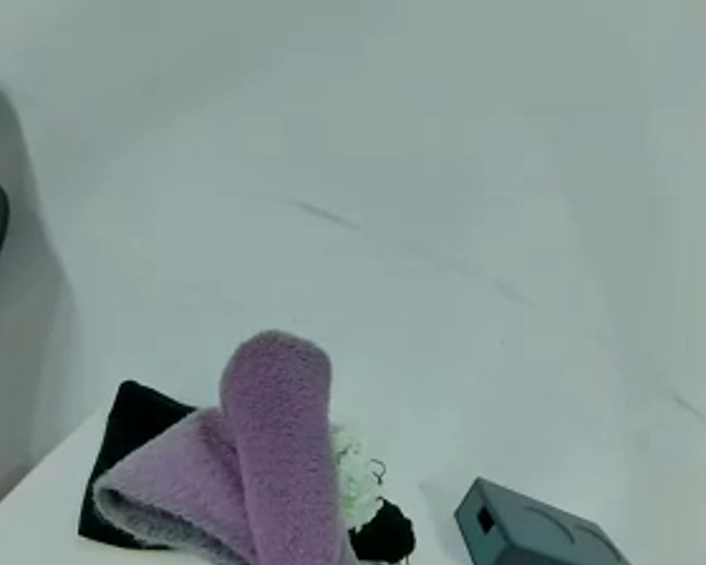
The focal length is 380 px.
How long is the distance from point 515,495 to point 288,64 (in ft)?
2.120

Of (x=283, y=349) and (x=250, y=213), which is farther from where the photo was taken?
(x=250, y=213)

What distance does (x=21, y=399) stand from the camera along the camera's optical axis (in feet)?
1.347

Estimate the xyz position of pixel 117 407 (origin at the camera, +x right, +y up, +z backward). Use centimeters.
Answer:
(-27.9, -13.6, -37.9)

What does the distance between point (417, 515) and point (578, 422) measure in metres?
0.326

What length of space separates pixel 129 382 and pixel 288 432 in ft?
1.339

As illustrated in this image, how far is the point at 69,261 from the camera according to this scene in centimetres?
42.5

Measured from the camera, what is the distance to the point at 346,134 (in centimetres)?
48.3

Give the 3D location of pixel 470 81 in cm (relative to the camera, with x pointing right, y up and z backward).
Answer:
(15.5, 26.6, -50.7)

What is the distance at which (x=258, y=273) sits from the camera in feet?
1.560

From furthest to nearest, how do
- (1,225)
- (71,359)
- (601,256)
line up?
(601,256) → (71,359) → (1,225)

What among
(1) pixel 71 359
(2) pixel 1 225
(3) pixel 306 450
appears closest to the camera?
(3) pixel 306 450

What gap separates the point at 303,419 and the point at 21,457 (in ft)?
2.028

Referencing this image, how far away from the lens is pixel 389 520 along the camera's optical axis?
33.4 cm

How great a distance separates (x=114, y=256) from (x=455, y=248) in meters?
0.438

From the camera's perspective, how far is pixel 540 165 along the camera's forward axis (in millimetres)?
534

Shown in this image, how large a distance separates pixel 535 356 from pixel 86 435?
0.611m

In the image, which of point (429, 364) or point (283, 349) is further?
point (429, 364)

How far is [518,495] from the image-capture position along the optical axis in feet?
1.587

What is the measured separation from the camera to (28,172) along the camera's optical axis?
1.332 ft

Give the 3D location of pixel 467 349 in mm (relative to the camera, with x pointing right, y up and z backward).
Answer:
(162, -88, -531)

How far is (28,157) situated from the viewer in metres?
0.404

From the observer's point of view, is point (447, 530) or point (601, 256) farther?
point (601, 256)
